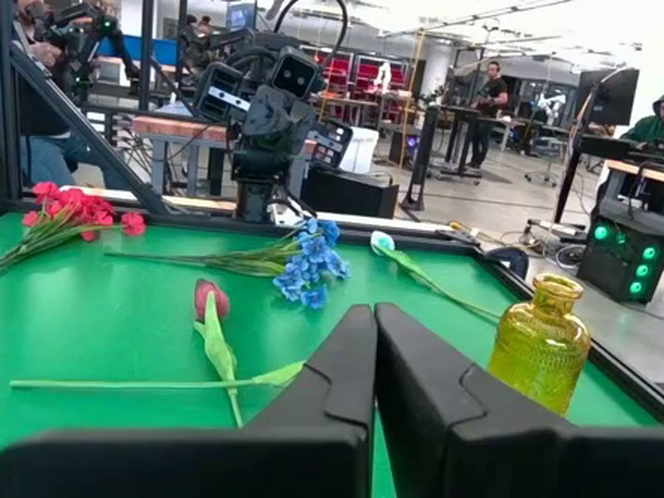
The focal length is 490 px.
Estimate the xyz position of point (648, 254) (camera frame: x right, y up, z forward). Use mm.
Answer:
(1899, -36, 2973)

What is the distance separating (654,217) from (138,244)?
10.534ft

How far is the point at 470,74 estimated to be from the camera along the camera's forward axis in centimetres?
471.3

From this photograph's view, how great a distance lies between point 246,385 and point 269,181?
0.41 m

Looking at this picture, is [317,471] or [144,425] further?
[144,425]

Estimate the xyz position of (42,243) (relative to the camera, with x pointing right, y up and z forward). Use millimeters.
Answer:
(-339, 7, 558)

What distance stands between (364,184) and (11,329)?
8.047ft

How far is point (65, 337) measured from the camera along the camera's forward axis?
1.319ft

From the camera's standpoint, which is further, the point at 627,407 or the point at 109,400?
the point at 627,407

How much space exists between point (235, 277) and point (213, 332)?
0.18 metres

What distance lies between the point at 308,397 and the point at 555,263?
3784 mm

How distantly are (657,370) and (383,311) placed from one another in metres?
2.55

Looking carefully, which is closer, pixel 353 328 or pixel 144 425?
pixel 353 328

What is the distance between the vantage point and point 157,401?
13.85 inches

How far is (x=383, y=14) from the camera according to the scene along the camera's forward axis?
14.960 feet

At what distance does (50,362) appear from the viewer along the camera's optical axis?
368 mm

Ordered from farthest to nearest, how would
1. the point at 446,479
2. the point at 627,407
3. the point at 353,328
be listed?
the point at 627,407 > the point at 353,328 > the point at 446,479

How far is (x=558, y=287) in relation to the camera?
35.0 centimetres

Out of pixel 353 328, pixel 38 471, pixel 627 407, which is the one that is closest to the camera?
pixel 38 471

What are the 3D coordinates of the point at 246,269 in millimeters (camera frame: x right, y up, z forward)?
(-106, -26, 599)

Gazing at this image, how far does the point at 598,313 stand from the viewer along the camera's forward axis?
2673mm

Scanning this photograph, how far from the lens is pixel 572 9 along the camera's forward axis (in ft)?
14.40

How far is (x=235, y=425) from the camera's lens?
345mm
